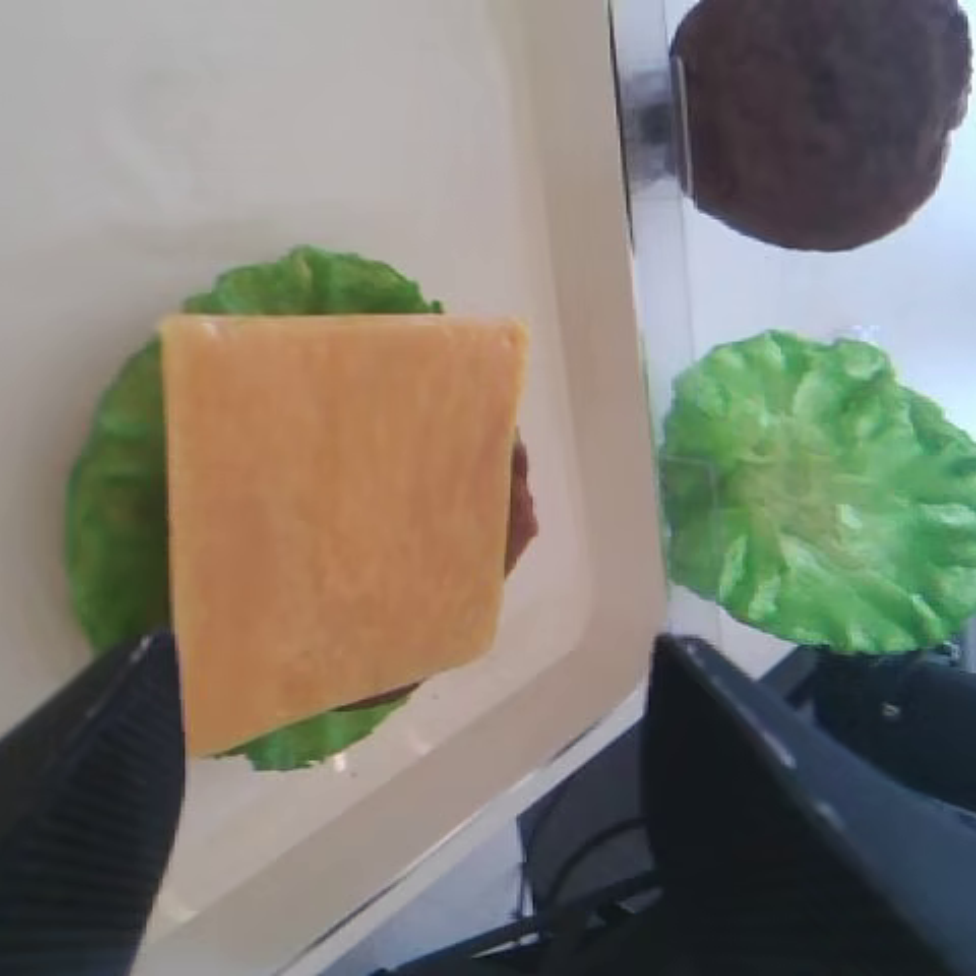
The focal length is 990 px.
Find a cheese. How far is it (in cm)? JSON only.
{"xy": [340, 442], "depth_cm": 20.1}
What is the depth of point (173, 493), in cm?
18.0
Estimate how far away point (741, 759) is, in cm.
9.0
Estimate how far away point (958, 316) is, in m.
0.523
